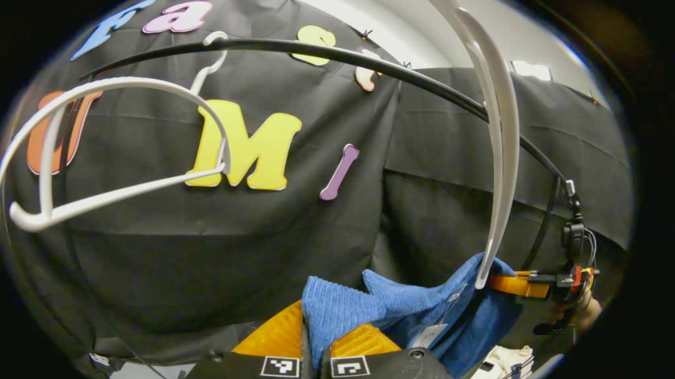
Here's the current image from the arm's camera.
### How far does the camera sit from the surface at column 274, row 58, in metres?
0.535 metres

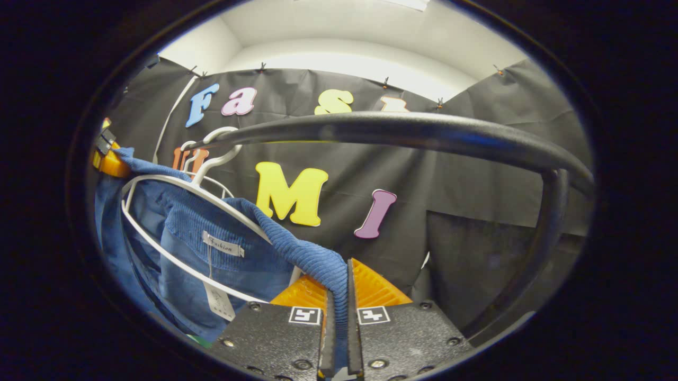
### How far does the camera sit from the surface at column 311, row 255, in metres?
0.111 metres

